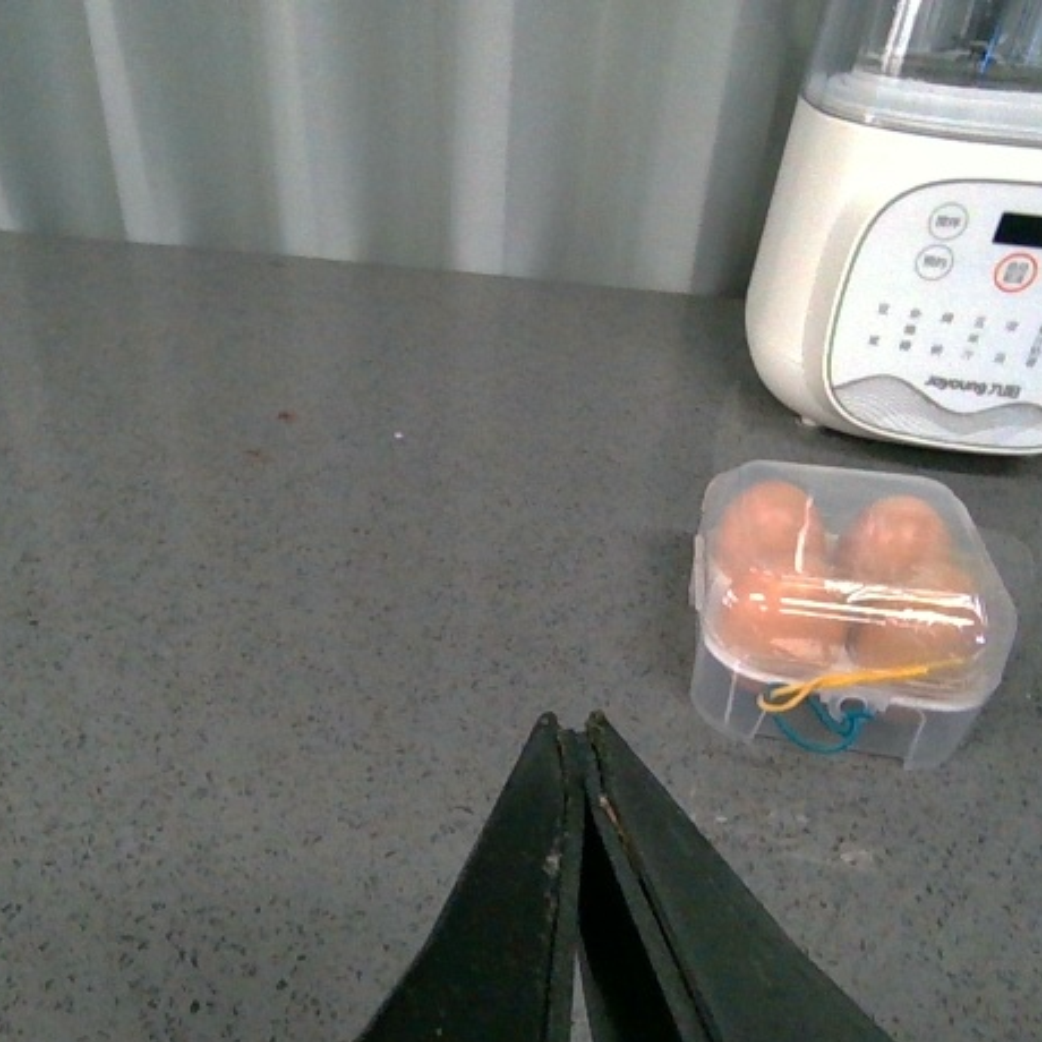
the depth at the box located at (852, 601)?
Its depth is about 11.6in.

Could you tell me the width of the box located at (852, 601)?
Close to 4.1in.

